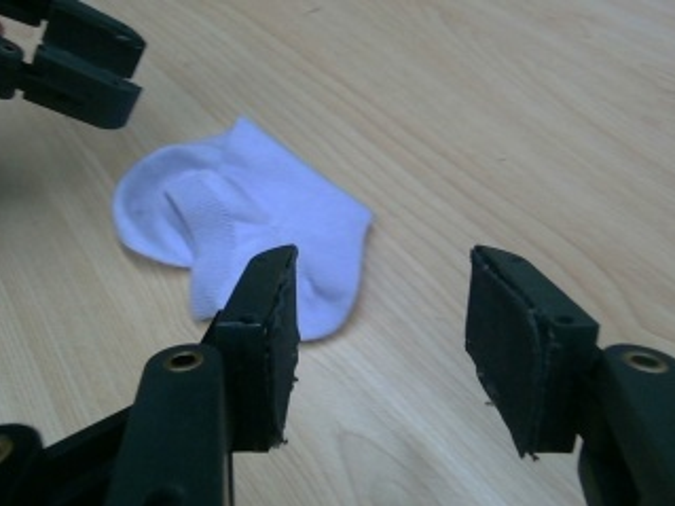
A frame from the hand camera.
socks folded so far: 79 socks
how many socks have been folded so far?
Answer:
79 socks have been folded so far.
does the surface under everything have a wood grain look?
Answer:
yes, it looks like wood grain
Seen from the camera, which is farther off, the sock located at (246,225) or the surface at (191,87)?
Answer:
surface at (191,87)
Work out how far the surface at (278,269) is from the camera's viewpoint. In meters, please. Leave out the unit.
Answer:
0.091
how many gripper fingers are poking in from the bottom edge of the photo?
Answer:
there are two gripper fingers coming in from the bottom.
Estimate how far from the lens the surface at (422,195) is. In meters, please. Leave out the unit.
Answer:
0.224
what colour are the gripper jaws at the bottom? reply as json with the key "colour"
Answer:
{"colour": "black"}
